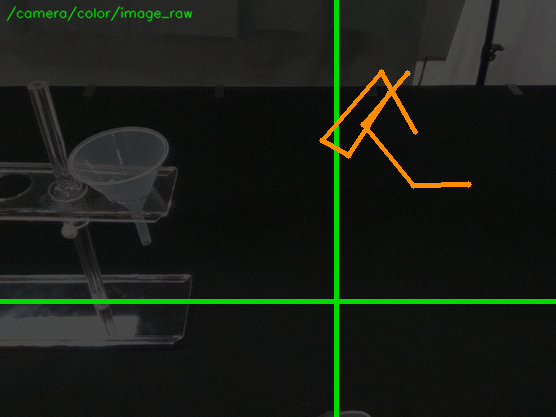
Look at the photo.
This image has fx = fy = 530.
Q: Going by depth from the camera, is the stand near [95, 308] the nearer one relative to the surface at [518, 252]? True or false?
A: True
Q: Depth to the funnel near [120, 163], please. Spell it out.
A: Five hundred thirteen millimetres
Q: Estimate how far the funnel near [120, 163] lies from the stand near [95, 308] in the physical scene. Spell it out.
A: One hundred ninety-three millimetres
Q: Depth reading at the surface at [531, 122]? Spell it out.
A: Nine hundred sixty-five millimetres
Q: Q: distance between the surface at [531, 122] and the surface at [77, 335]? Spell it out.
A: Eight hundred twenty-eight millimetres
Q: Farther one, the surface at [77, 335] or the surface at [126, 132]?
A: The surface at [77, 335]
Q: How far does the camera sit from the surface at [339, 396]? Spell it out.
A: Five hundred forty-three millimetres
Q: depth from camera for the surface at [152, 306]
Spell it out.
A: Six hundred twenty-four millimetres
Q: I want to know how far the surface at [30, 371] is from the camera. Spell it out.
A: Five hundred fifty-eight millimetres
